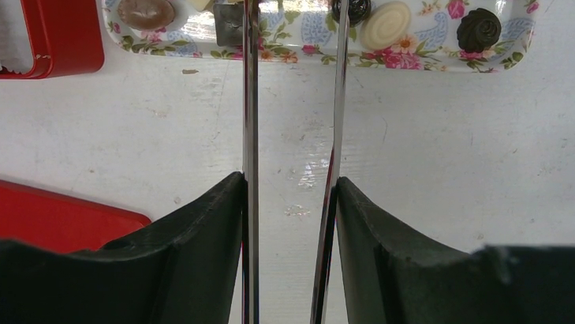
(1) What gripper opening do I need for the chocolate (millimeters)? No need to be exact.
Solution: 25
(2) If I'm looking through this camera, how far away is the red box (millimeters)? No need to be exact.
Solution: 217
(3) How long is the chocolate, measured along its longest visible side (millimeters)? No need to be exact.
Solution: 38
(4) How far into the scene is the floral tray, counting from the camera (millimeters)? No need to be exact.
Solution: 243
